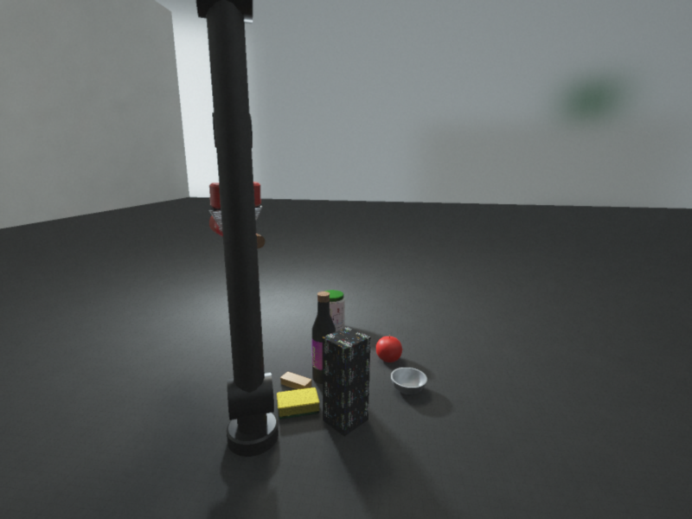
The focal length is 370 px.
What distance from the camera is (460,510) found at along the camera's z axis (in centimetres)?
59.2

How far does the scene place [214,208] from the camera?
2.798ft

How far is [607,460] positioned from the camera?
695 millimetres

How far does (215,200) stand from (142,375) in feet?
1.67

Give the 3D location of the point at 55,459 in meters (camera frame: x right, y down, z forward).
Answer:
(-0.541, 0.373, 0.684)

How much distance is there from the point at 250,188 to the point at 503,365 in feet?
2.73

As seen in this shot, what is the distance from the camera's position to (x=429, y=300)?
58.83 inches

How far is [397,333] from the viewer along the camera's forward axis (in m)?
1.20

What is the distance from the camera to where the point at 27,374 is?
95.1cm

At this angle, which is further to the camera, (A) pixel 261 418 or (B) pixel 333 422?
(B) pixel 333 422

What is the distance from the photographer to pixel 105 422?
78.2cm

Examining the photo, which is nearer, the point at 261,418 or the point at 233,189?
the point at 233,189

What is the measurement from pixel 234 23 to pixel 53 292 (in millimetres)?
1522

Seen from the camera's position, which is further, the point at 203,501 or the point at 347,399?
the point at 347,399

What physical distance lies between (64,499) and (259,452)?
31.5cm

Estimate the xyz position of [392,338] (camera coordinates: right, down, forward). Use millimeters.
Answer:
(129, 221, 1022)

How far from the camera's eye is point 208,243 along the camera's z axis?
2.48m
